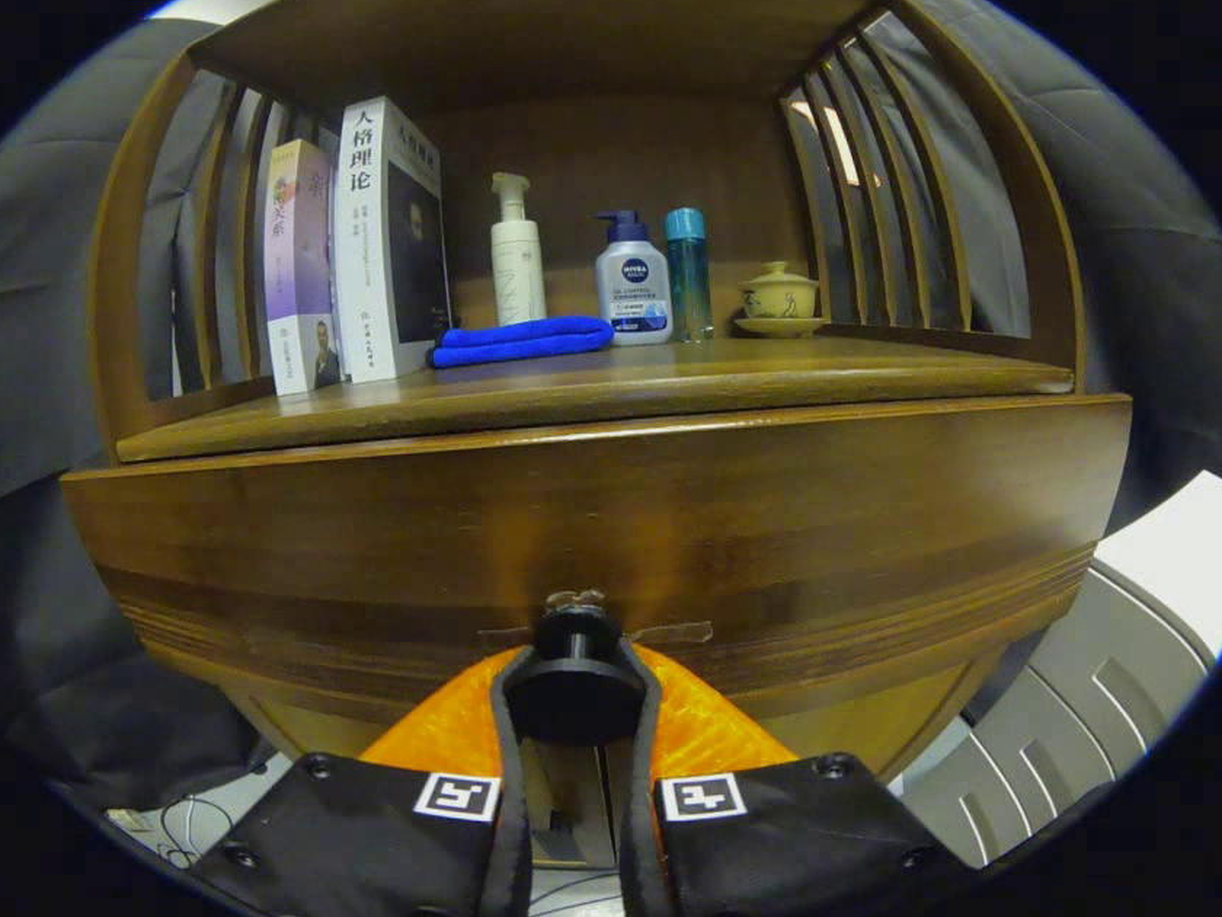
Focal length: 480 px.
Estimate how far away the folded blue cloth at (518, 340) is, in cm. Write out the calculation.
Real size ≈ 13.4 cm
Endpoints: (434, 350), (613, 329)
Apparent size = √((613 − 434)² + (350 − 329)²) = 180 px
Depth = focal length × real size / apparent size = 480 × 13.4 / 180 = 35.7 cm
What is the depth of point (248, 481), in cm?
13.2
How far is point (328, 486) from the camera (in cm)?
13.0
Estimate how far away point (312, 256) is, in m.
0.284
